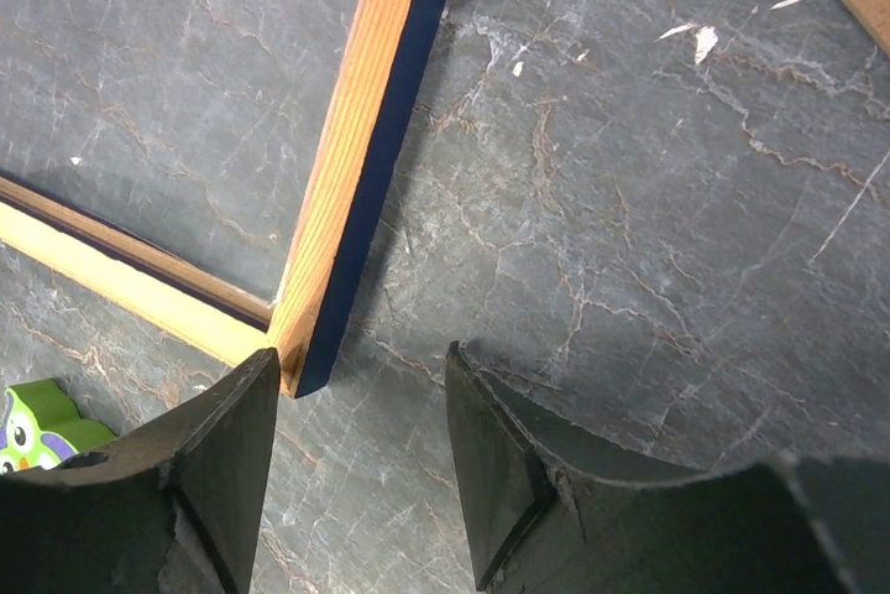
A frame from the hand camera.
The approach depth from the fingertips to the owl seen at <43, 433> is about 1.1 cm.
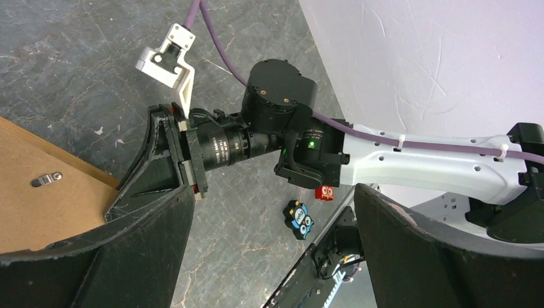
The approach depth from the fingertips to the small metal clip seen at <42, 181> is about 6.9 cm.
